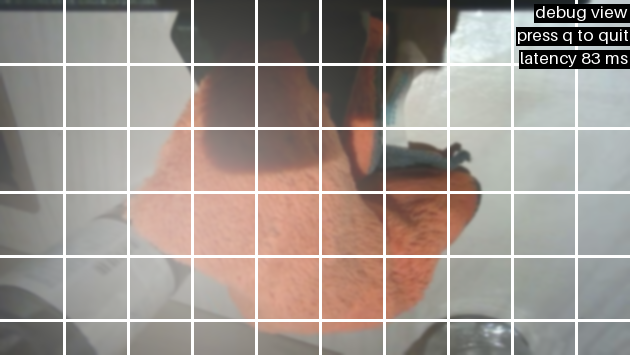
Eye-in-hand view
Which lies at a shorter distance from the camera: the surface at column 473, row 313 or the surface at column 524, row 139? the surface at column 524, row 139
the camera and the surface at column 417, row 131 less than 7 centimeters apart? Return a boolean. false
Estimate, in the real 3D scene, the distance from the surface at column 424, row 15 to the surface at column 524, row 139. approximately 7.7 centimeters
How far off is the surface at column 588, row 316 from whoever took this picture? approximately 18.8 centimeters
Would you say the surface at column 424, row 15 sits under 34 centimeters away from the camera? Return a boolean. true
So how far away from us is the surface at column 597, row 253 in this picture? approximately 17.0 centimeters
